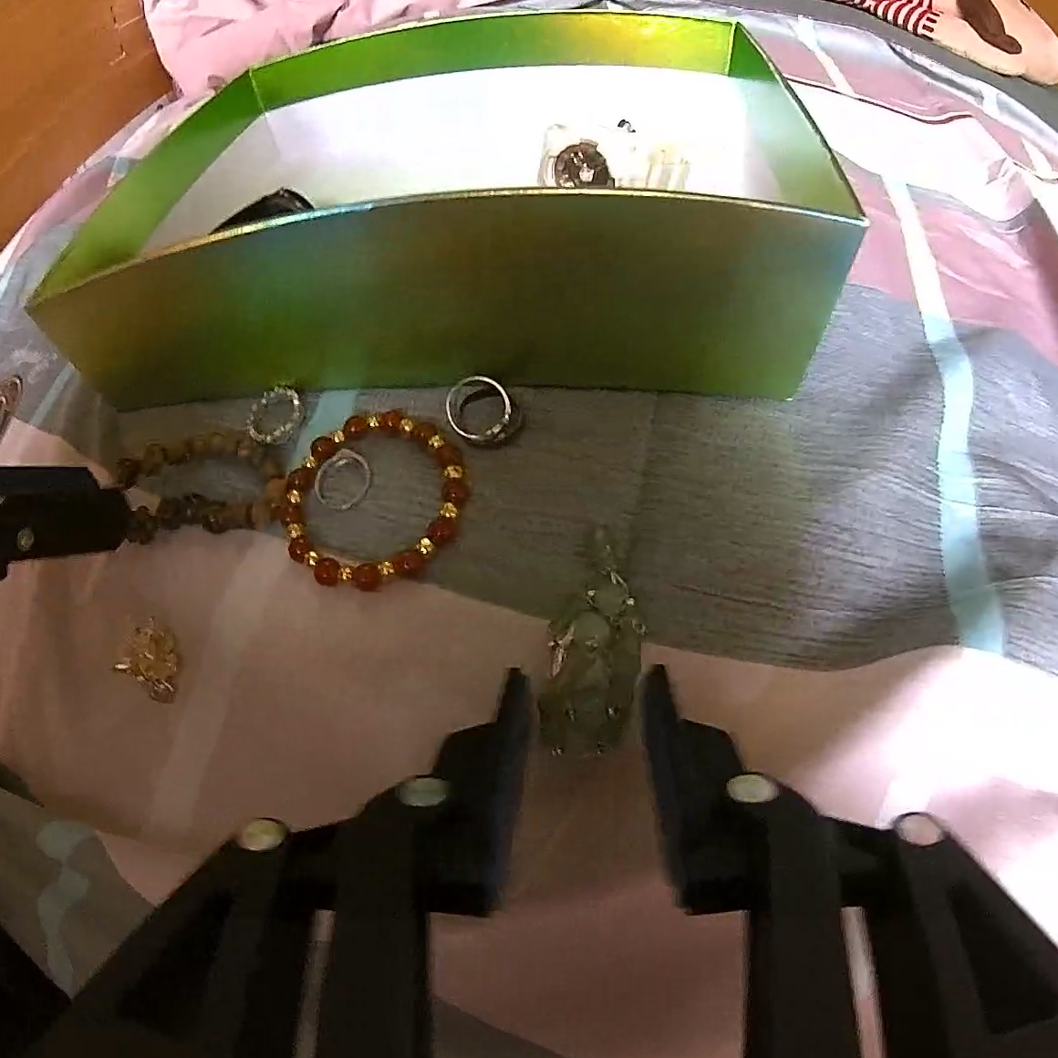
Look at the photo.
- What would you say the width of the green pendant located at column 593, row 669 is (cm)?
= 2.3
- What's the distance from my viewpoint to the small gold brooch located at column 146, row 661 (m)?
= 0.129
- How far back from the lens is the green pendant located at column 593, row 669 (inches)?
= 5.1
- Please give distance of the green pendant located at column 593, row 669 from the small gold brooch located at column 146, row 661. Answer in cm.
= 13.6
